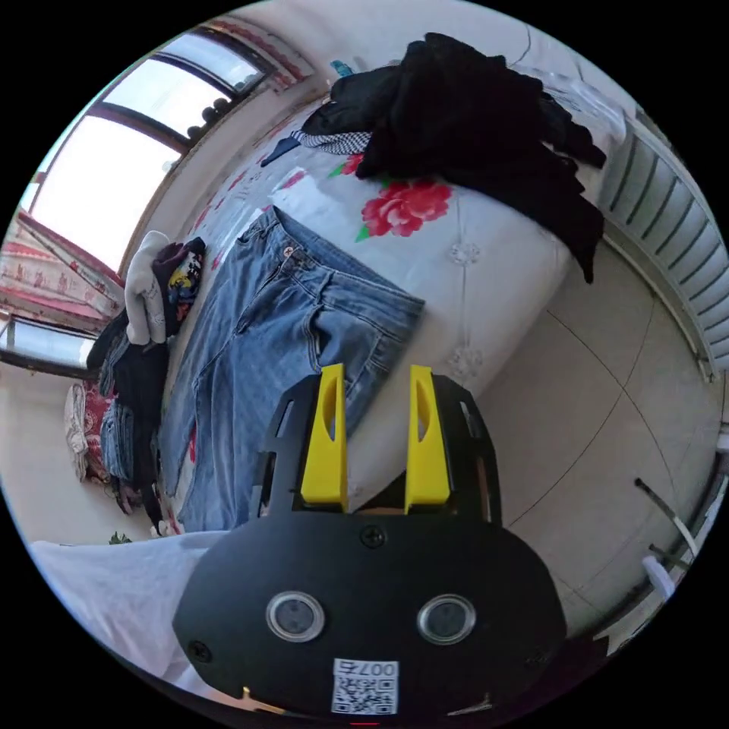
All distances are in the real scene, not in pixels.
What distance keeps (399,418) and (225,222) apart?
0.916m

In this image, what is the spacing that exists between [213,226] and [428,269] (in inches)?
40.29

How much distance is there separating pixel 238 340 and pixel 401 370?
0.306m

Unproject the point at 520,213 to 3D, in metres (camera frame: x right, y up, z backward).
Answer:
(0.179, 0.181, -0.163)

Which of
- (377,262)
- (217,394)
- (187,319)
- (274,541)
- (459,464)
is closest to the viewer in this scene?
(274,541)

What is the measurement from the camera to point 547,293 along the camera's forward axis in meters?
0.166

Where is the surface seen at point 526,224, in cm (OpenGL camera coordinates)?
(18.0, 16.4, -16.1)

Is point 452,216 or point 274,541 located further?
point 452,216

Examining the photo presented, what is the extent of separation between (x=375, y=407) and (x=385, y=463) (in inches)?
2.27

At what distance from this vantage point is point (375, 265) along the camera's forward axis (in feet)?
0.797

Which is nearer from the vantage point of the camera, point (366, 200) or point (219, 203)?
point (366, 200)

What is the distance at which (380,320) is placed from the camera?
216mm

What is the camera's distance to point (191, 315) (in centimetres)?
54.5

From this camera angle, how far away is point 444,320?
0.195 m

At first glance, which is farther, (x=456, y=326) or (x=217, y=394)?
(x=217, y=394)

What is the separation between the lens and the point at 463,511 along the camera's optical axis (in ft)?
0.171

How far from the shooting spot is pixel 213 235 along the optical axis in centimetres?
62.5

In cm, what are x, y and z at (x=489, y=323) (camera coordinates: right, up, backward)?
(11.8, 4.5, -17.8)

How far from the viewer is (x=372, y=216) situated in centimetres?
25.9

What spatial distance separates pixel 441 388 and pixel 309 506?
0.243ft

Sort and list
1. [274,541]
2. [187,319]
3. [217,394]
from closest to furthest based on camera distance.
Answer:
[274,541]
[217,394]
[187,319]

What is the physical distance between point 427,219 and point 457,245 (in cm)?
6.0

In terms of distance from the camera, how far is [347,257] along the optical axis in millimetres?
265
